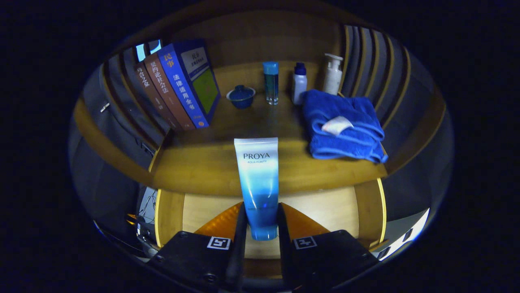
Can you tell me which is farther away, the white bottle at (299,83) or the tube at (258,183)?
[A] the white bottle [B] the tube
A
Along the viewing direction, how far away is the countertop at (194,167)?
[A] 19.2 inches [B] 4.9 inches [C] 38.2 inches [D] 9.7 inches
D
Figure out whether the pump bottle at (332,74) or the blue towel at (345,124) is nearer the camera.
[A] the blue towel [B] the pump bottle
A
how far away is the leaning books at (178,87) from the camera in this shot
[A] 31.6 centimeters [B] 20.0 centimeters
B
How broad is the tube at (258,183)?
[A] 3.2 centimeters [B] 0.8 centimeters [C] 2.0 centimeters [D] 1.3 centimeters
A
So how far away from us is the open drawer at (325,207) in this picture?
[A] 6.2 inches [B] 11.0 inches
B
